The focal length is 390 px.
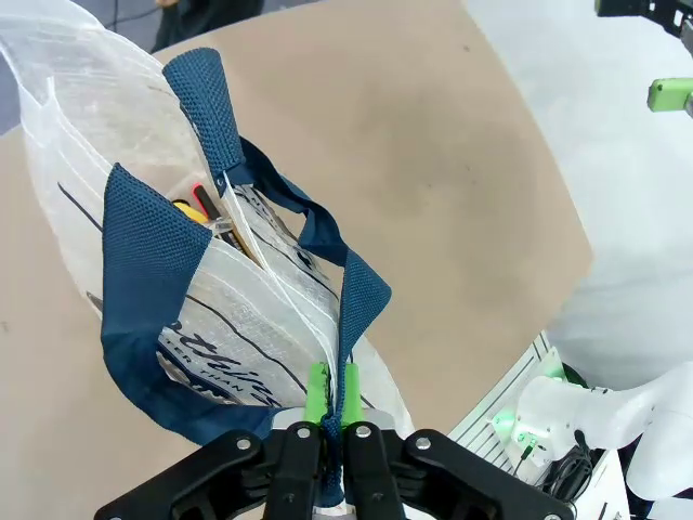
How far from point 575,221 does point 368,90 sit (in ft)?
1.62

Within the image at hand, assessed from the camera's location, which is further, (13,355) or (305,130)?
(305,130)

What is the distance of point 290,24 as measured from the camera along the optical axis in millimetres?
443

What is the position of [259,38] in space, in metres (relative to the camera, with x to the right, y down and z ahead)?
(-0.098, -0.284, 0.423)

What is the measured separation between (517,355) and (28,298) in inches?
25.85

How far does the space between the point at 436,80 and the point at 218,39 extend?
331 mm

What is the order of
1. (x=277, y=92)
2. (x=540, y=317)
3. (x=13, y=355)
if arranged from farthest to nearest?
(x=540, y=317) > (x=277, y=92) > (x=13, y=355)

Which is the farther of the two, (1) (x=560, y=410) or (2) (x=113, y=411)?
(1) (x=560, y=410)

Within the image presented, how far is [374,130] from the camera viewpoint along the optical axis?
485 mm

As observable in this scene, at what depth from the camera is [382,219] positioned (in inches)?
18.82

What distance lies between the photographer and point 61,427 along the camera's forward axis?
0.31 metres

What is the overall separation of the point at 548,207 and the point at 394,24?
41.4 cm

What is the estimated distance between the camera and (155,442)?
346 millimetres

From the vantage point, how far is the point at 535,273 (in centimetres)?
60.2

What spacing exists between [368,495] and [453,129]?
1.847ft

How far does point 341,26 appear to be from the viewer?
1.570 ft

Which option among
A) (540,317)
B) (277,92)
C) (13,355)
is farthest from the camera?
(540,317)

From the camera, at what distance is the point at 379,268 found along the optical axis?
470 millimetres

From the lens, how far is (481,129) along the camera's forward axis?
1.898 ft

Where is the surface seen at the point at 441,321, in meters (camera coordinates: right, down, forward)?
(0.136, 0.070, 0.505)

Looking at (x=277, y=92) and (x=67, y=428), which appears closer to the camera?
(x=67, y=428)

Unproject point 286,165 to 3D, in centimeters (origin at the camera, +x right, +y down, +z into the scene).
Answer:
(-5.8, -11.6, 42.8)

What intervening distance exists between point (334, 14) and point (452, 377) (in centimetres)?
53.1
